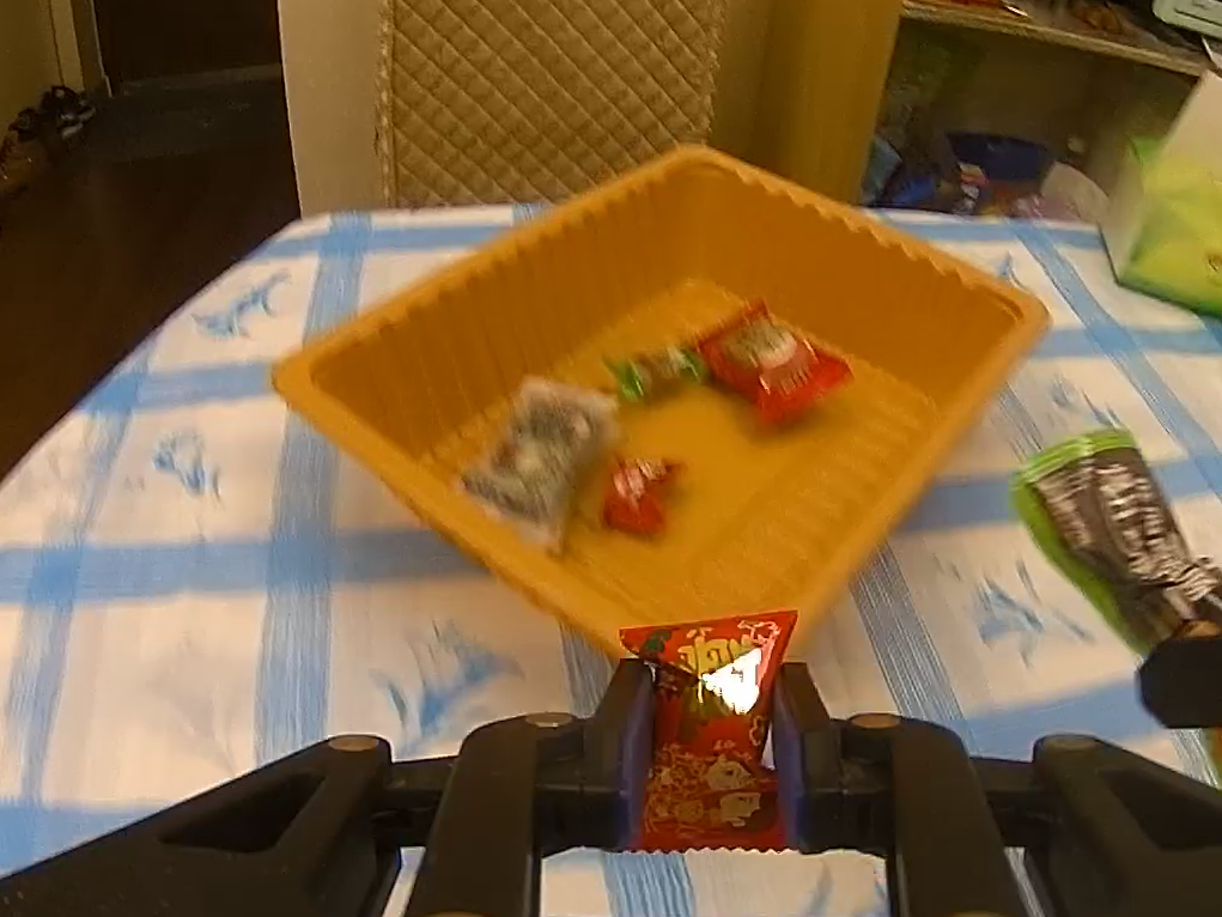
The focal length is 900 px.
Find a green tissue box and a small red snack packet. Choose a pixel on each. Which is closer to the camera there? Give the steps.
Green tissue box: at (1205, 244), depth ≈ 51.8 cm
Small red snack packet: at (706, 747), depth ≈ 13.9 cm
Compare the depths: 13.9 < 51.8
Closer to the camera: small red snack packet
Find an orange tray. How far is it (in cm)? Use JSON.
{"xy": [920, 466], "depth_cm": 30.5}
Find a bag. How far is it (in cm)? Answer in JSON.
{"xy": [1112, 521], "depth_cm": 18.4}
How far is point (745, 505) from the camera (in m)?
0.370
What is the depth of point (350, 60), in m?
1.135
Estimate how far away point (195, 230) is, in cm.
180.1
